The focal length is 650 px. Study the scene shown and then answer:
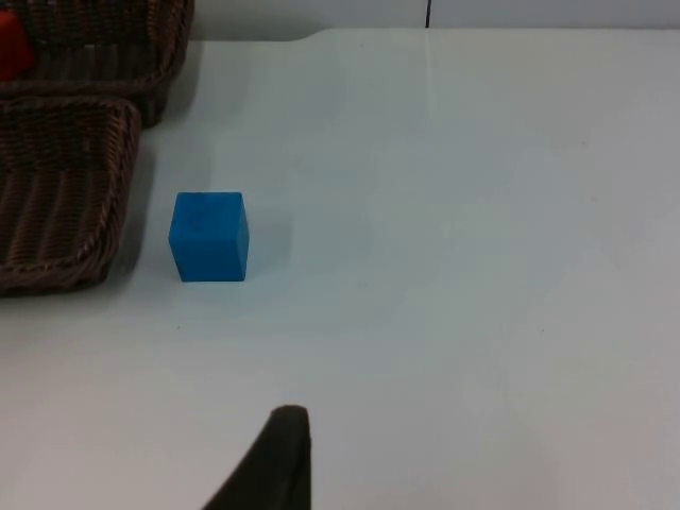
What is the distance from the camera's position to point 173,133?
61.8 centimetres

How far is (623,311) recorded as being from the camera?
1.570ft

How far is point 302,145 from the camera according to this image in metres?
0.605

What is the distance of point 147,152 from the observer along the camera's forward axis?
1.970 ft

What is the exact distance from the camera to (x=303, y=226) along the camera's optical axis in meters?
0.538

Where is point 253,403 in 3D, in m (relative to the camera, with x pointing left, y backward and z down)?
(0.057, -0.433, 0.087)

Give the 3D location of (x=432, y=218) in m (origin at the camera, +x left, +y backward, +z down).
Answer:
(-0.079, -0.542, -0.046)

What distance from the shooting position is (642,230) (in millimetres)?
531

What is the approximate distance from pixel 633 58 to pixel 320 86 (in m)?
0.332

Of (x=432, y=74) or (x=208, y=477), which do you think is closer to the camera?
(x=208, y=477)

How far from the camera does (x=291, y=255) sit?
517 mm

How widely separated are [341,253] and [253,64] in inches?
11.18

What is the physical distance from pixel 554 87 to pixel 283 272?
35.5 cm

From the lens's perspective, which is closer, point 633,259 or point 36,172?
point 633,259

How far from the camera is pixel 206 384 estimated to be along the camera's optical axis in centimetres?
44.3

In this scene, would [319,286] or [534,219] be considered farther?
[534,219]

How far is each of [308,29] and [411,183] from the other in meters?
0.275

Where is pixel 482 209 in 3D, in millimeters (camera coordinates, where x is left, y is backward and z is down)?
(-122, -548, -54)

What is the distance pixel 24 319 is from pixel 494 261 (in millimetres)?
357

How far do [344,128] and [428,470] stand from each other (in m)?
0.344

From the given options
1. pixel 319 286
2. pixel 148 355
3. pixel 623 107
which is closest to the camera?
pixel 148 355

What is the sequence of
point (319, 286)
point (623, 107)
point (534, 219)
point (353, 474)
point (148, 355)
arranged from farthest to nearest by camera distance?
point (623, 107) > point (534, 219) > point (319, 286) > point (148, 355) > point (353, 474)

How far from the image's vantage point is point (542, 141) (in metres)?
0.604
